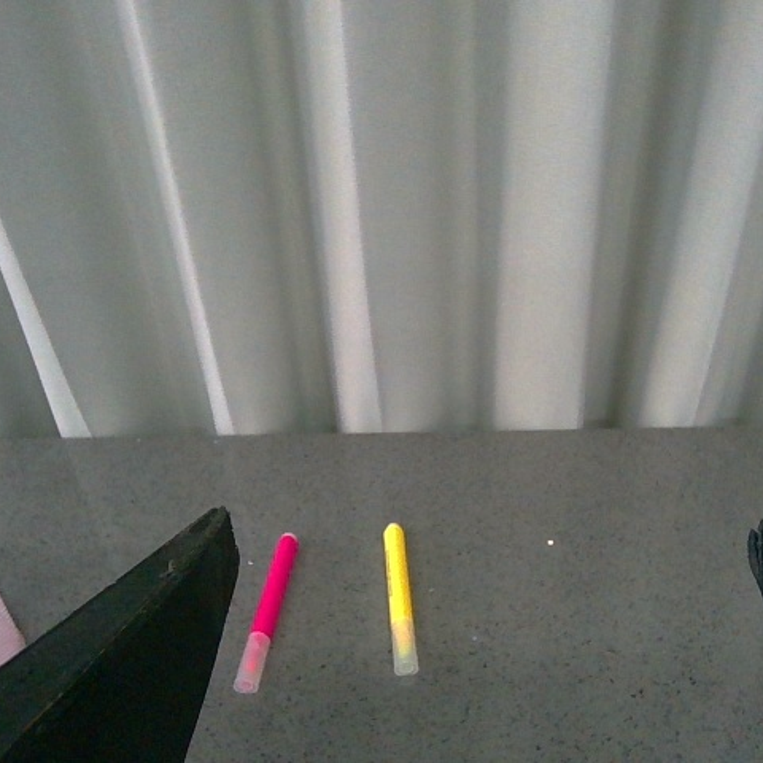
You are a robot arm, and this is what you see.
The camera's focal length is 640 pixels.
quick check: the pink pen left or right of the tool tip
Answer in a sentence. The answer is left.
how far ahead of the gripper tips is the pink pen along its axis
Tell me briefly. 8.5 inches.
